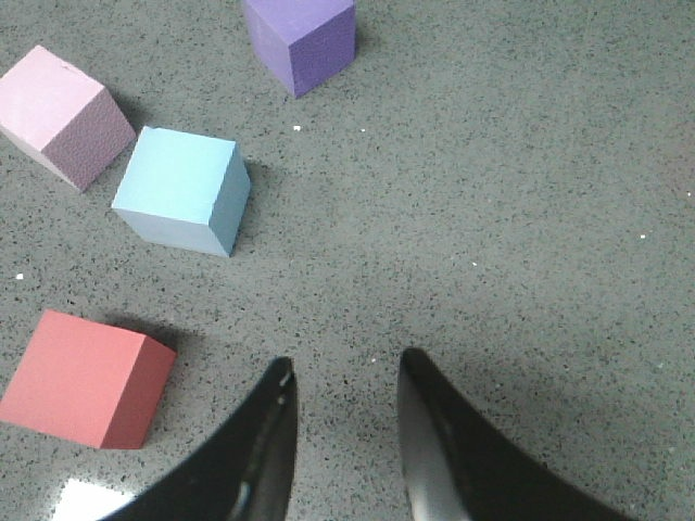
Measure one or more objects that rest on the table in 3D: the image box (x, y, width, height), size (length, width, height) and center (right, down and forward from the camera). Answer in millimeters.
light blue cube: [112, 127, 139, 129], [64, 62, 61], [-105, -41, 359] mm

